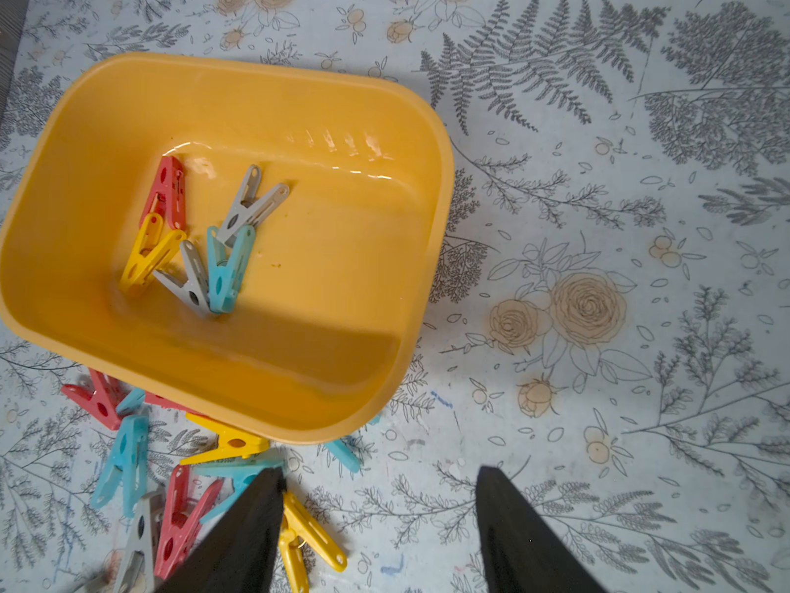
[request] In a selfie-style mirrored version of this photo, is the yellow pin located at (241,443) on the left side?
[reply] No
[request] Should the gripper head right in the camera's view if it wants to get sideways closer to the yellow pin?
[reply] No
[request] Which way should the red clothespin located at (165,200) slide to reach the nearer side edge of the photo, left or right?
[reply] Left
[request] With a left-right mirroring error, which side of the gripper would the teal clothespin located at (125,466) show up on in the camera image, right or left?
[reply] Right
